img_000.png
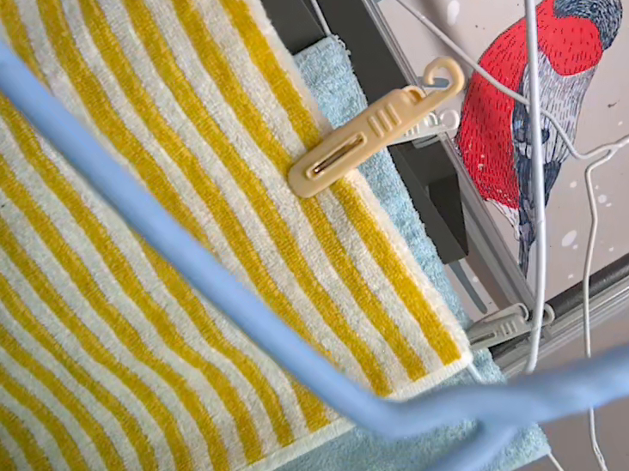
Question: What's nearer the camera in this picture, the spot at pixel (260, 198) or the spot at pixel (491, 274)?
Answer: The spot at pixel (260, 198).

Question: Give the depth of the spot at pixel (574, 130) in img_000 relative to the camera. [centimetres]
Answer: 69.3 cm.

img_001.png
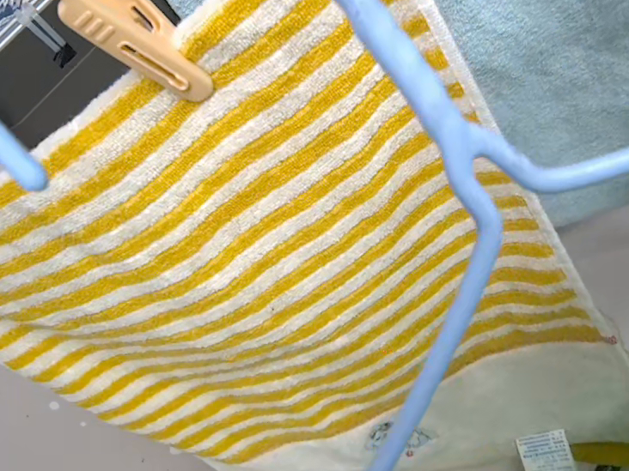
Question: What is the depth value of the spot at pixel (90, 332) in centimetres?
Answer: 35.2 cm.

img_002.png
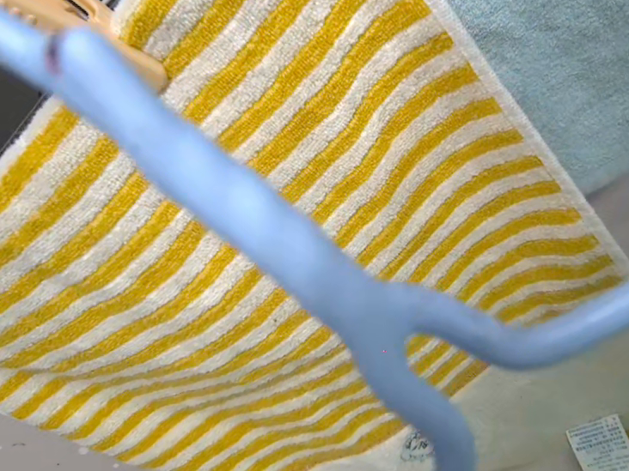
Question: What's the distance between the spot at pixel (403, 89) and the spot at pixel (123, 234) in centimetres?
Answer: 12.3 cm.

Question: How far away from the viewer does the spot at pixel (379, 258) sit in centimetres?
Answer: 26.2 cm.

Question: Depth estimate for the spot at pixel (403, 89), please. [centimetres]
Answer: 21.9 cm.

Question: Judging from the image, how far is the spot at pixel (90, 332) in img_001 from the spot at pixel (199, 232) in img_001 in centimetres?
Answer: 11.9 cm.

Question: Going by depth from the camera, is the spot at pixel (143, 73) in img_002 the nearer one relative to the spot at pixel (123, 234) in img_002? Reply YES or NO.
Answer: YES.

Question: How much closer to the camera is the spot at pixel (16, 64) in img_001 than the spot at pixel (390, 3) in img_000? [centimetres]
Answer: 8.6 cm.

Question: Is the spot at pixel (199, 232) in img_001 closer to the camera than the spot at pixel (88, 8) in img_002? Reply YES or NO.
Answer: NO.

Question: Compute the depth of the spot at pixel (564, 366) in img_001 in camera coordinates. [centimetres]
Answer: 32.9 cm.

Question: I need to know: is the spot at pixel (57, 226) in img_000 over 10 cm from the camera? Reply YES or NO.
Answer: YES.

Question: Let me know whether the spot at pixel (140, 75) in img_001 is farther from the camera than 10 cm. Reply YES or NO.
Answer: YES.

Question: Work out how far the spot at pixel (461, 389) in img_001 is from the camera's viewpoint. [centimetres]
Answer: 36.7 cm.

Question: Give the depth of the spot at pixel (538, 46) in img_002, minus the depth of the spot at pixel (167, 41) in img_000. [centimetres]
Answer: 14.5 cm.

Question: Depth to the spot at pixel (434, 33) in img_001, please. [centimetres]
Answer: 21.5 cm.

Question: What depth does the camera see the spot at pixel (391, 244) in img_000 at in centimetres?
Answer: 22.2 cm.

